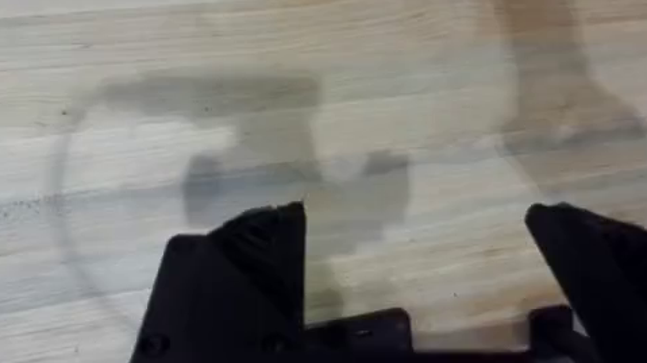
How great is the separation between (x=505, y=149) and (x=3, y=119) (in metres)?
0.43

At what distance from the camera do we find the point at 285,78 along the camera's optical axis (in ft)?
1.37

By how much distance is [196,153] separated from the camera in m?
0.41

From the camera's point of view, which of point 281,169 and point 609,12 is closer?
point 281,169

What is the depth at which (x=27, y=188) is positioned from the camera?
0.38 metres

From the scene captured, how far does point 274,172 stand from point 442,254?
7.06 inches

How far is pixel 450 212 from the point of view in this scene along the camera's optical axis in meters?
0.47

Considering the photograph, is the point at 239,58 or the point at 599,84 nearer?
the point at 239,58

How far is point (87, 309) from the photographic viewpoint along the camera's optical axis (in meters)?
0.41

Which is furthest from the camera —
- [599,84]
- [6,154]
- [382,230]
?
[599,84]

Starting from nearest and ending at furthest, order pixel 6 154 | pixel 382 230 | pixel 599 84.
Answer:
1. pixel 6 154
2. pixel 382 230
3. pixel 599 84

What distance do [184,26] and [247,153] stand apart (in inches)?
4.52

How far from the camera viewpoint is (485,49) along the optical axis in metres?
0.45

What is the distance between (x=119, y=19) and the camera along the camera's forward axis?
15.05 inches

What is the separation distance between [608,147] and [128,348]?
0.49m

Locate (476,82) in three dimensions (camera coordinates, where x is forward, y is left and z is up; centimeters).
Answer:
(45.6, -14.0, 9.1)

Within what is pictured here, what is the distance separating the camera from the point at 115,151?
15.52 inches

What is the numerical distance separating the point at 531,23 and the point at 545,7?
2.0 cm

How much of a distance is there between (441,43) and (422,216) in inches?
6.21

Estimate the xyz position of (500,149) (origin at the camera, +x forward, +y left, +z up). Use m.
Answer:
(0.471, -0.167, 0.031)

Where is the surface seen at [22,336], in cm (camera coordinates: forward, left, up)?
(39.6, 24.8, -12.8)

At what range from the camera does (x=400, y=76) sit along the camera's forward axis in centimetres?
44.0

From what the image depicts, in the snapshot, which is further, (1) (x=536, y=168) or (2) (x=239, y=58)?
(1) (x=536, y=168)
